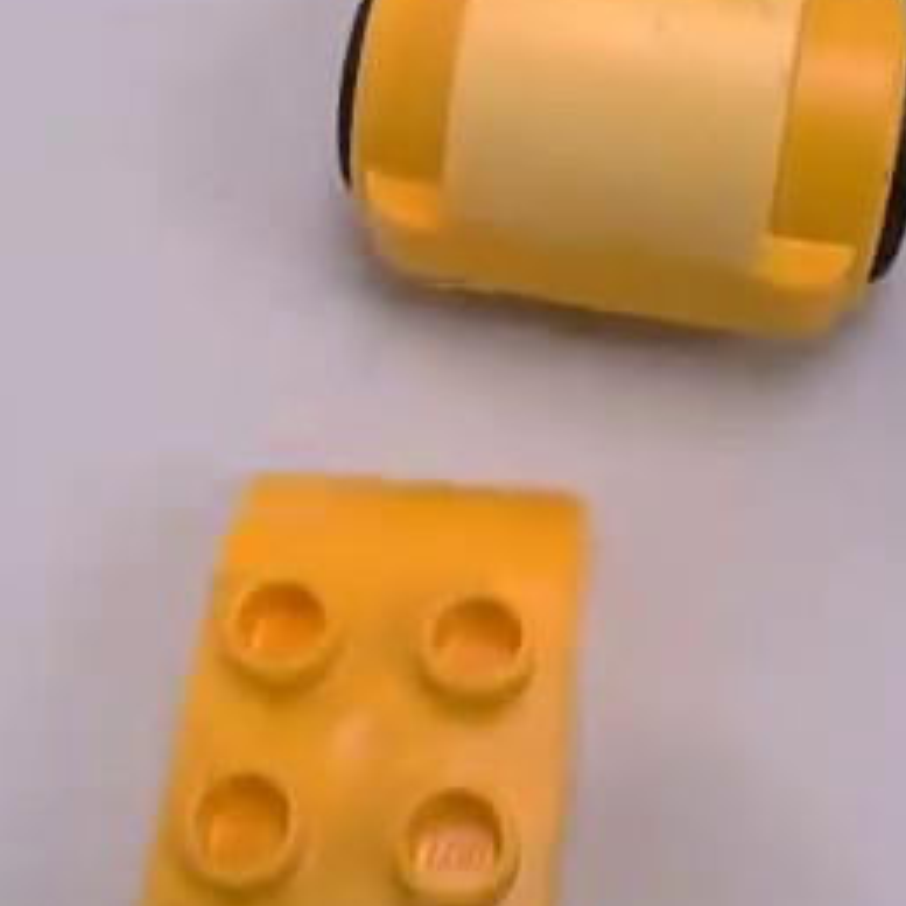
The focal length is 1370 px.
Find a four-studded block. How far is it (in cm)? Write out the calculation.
Location: (362, 844)
Edge pixels: (158, 820), (559, 851)
Size in pixels = √((559 - 158)² + (851 - 820)²) = 402 px
Physical size ≈ 3.0 cm
Distance from the camera = focal length × physical size / size in pixels = 1370 × 3.0 / 402 = 10.2 cm
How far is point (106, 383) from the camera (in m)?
0.153
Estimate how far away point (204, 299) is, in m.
0.159
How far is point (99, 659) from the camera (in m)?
0.134
